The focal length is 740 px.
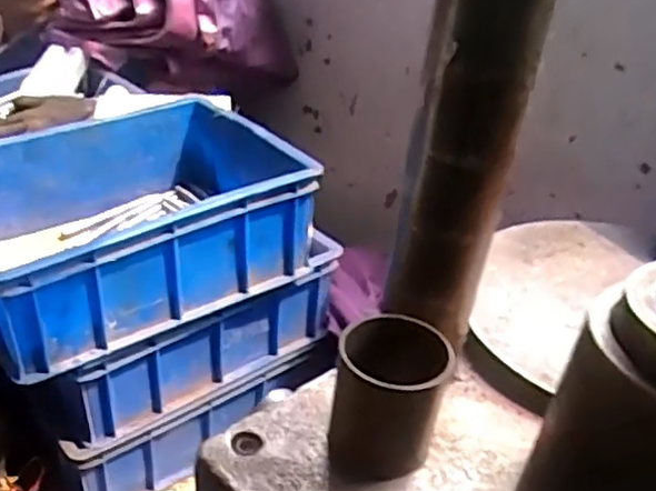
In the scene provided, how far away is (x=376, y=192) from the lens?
1.420 metres

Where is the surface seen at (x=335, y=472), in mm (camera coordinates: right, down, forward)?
(5, 151, 479)

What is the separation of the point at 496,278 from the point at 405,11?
0.709 metres

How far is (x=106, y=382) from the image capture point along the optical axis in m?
0.805

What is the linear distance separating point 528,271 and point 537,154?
0.441m

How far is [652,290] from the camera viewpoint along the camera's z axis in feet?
1.284

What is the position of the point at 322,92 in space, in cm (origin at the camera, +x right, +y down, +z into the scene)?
(-1.3, -26.1, 132.0)

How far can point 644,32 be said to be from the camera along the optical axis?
3.209 ft

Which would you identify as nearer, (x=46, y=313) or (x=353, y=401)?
(x=353, y=401)

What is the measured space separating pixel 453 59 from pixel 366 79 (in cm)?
90.0

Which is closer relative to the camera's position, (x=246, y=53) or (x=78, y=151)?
(x=78, y=151)

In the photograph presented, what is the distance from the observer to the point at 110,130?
952mm

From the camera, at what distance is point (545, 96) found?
101.0 cm

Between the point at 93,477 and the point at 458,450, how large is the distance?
1.765 ft

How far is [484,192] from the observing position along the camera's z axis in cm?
47.7

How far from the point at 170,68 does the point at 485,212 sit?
843 millimetres

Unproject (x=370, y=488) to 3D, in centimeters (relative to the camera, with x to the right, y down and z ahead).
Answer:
(2.8, 15.9, 47.2)

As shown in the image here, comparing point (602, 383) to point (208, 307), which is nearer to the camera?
point (602, 383)

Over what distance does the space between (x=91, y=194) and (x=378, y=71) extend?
0.565 meters

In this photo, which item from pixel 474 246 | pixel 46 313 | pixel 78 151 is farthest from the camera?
pixel 78 151

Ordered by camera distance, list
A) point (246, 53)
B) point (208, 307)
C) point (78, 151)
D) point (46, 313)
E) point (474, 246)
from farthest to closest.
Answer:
point (246, 53)
point (78, 151)
point (208, 307)
point (46, 313)
point (474, 246)

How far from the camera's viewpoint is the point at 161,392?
2.839 feet

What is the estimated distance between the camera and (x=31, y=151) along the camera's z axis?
0.923 m
